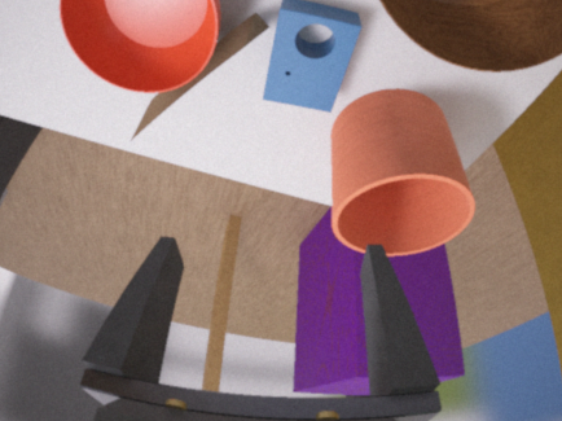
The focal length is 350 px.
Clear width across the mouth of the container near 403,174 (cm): 10
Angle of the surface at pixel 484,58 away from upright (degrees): 3
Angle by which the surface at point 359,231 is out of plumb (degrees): 0
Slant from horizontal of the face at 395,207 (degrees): 90
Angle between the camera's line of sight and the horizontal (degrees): 34
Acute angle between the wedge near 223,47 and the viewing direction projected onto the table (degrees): 47
